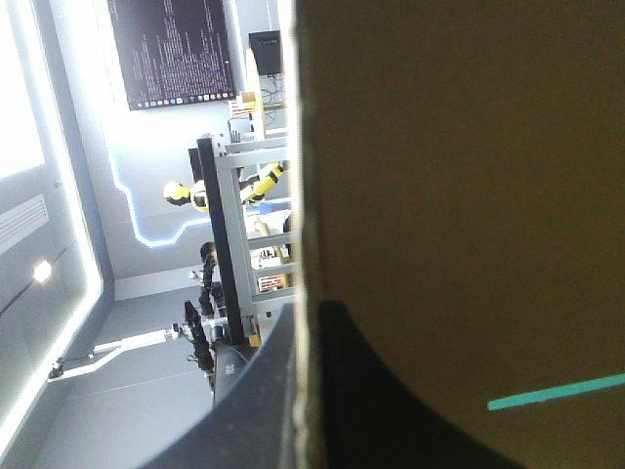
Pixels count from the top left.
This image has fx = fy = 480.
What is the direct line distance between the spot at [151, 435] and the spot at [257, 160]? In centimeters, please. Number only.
216.5
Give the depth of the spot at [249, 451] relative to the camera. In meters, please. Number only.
0.061
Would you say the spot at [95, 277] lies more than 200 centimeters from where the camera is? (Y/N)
Y
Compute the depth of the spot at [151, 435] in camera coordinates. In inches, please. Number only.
117.3
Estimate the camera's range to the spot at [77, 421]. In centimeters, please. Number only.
317.1
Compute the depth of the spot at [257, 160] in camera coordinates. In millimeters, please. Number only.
1684
